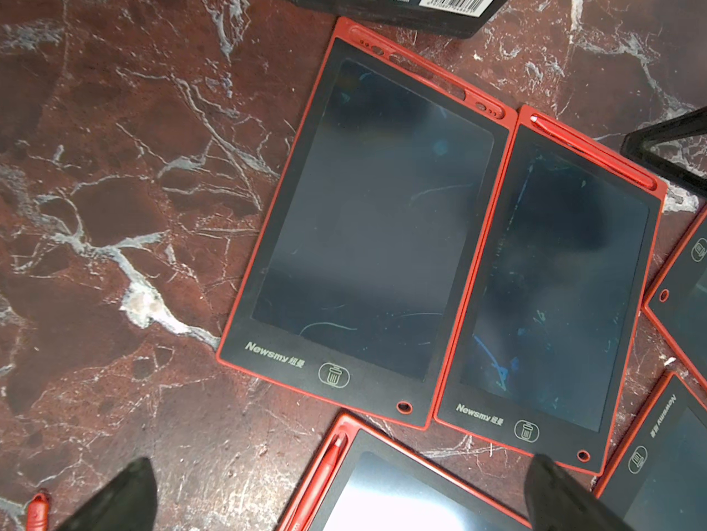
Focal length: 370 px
end effector lateral offset to the tablet located at (549, 318) (centimetres): 15.3 to the right
TCP approach offset of the tablet located at (549, 318) (centimetres): 16.3
